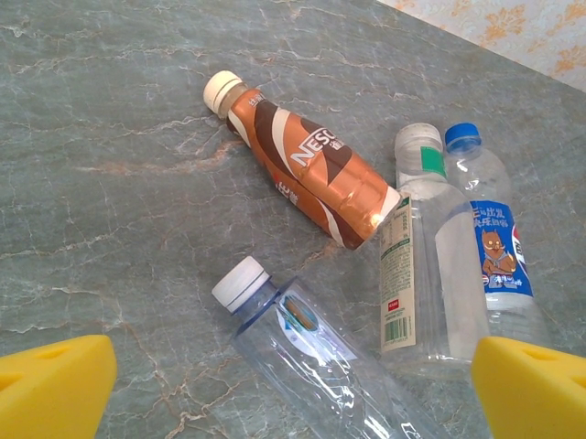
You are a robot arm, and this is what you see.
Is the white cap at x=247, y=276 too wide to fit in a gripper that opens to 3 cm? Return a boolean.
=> false
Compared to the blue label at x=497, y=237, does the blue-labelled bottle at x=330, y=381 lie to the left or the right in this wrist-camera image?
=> left
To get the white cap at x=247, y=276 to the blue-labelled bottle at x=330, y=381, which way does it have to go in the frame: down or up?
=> down
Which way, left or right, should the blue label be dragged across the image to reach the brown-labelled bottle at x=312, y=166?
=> left
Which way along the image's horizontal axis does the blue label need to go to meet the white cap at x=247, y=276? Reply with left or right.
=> left
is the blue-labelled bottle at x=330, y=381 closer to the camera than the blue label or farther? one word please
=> closer
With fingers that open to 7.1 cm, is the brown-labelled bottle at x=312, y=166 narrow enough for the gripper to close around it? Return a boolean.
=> true
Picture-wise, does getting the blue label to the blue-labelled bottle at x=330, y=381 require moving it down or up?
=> down
